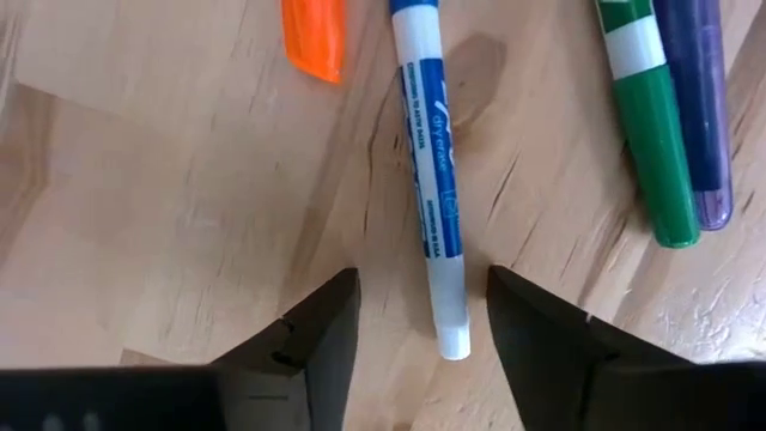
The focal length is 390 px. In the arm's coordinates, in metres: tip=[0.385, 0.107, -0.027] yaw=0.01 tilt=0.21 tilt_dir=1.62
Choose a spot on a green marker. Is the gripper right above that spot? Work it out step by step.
Green marker: at (644, 91)
Spot straight below the gripper: (426, 282)
Offset right in the image ≈ 0.042 m
Offset up in the image ≈ 0.049 m
Image right, in the arm's axes = (cos(yaw), sin(yaw)) = (cos(0.01), sin(0.01)) = (1.000, 0.010)
Image up, in the arm's axes = (-sin(yaw), cos(yaw)) = (-0.010, 1.000)
Move = offset right · image right + offset up · image up = 0.042 · (1.000, 0.010) + 0.049 · (-0.010, 1.000) = (0.042, 0.049) m
Goal = tip + move = (0.385, 0.107) + (0.042, 0.049) = (0.427, 0.156) m
Length of the move = √(0.042² + 0.049²) = 0.065 m
Lined up (within 0.02 m)? 0.065 ≥ 0.02, so no
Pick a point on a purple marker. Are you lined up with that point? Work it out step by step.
Purple marker: at (709, 150)
Spot straight below the gripper: (426, 282)
Offset right in the image ≈ 0.059 m
Offset up in the image ≈ 0.036 m
Image right, in the arm's axes = (cos(yaw), sin(yaw)) = (cos(0.01), sin(0.01)) = (1.000, 0.010)
Image up, in the arm's axes = (-sin(yaw), cos(yaw)) = (-0.010, 1.000)
Move = offset right · image right + offset up · image up = 0.059 · (1.000, 0.010) + 0.036 · (-0.010, 1.000) = (0.059, 0.037) m
Goal = tip + move = (0.385, 0.107) + (0.059, 0.037) = (0.444, 0.144) m
Length of the move = √(0.059² + 0.037²) = 0.070 m
Lined up (within 0.02 m)? 0.070 ≥ 0.02, so no
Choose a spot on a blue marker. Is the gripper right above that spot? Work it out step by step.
Blue marker: at (445, 220)
Spot straight below the gripper: (426, 282)
Offset right in the image ≈ 0.001 m
Offset up in the image ≈ 0.021 m
Image right, in the arm's axes = (cos(yaw), sin(yaw)) = (cos(0.01), sin(0.01)) = (1.000, 0.010)
Image up, in the arm's axes = (-sin(yaw), cos(yaw)) = (-0.010, 1.000)
Move = offset right · image right + offset up · image up = 0.001 · (1.000, 0.010) + 0.021 · (-0.010, 1.000) = (0.001, 0.021) m
Goal = tip + move = (0.385, 0.107) + (0.001, 0.021) = (0.386, 0.128) m
Length of the move = √(0.001² + 0.021²) = 0.021 m
Lined up (within 0.02 m)? 0.021 ≥ 0.02, so no
